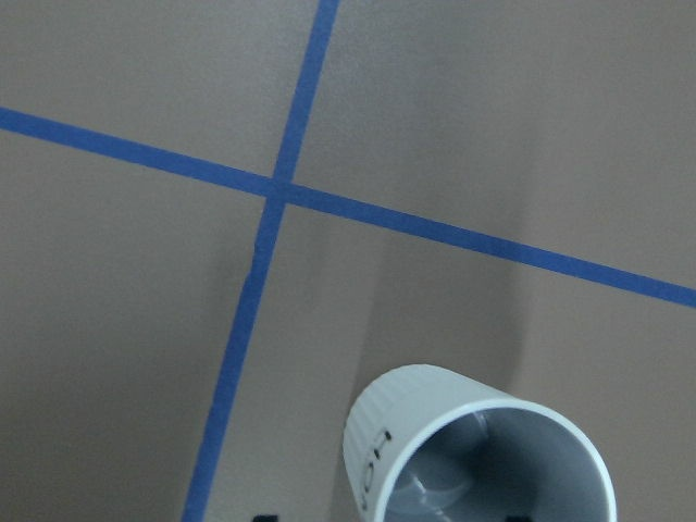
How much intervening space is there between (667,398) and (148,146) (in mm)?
301

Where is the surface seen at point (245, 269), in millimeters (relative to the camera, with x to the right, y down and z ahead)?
(-51, 5, 245)

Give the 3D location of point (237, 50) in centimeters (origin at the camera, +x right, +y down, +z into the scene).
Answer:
(-5.6, -10.4, 25.0)

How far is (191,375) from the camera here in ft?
0.79

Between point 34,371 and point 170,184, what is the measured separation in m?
0.11

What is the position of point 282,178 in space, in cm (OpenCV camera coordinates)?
(-3.3, -4.0, 25.0)

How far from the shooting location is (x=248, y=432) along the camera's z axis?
0.24 meters

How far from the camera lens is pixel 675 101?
0.927ft

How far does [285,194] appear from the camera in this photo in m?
0.25

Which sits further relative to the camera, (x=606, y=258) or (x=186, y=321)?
(x=606, y=258)

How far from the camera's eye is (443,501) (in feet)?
0.79

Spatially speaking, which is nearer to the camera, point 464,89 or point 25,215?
point 25,215

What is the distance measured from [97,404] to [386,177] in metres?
0.18

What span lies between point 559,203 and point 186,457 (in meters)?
0.23

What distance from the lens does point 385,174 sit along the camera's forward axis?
257 mm

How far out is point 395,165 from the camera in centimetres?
25.8

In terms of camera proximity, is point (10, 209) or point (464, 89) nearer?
point (10, 209)

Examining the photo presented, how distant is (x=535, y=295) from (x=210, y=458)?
0.18m

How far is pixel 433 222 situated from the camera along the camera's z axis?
259mm

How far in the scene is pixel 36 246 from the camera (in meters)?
0.23

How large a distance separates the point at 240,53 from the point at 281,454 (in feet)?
0.65
